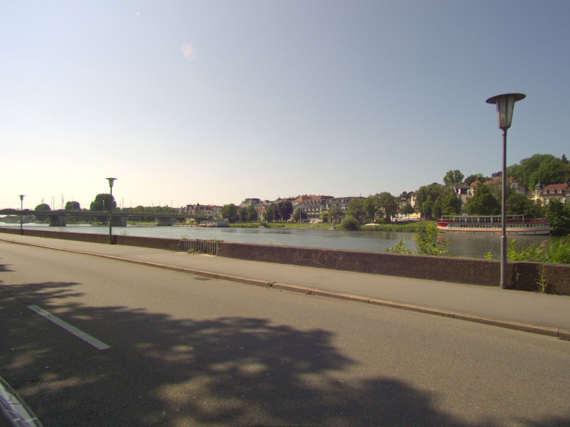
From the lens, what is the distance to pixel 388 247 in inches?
441

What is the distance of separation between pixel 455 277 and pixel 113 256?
42.8ft

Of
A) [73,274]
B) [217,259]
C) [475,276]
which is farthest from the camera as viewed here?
[217,259]

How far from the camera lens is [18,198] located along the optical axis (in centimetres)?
3579

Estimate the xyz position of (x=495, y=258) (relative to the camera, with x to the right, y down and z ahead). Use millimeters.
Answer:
(4766, 1008, 8091)

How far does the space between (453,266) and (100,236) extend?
21.2 metres

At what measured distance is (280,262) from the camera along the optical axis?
12.4 metres

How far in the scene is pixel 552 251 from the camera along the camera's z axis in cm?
897

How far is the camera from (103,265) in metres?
12.6

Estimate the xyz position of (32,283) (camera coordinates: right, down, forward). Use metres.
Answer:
(-6.01, 1.63, 8.45)

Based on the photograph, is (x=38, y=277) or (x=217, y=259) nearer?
(x=38, y=277)

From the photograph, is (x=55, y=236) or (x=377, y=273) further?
(x=55, y=236)

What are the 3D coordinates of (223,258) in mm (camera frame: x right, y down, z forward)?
(-2445, 1766, 14231)

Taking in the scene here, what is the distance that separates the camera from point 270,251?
1272 cm

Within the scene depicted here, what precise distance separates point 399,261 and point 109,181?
731 inches

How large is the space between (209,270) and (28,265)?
6.71 meters

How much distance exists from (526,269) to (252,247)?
28.1 feet

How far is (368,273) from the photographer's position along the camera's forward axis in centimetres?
1011

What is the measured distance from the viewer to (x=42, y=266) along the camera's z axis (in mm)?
12190

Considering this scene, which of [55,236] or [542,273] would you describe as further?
[55,236]

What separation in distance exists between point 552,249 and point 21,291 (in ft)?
40.5

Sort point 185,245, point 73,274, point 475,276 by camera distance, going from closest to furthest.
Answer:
point 475,276
point 73,274
point 185,245

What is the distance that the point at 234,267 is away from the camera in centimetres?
1167
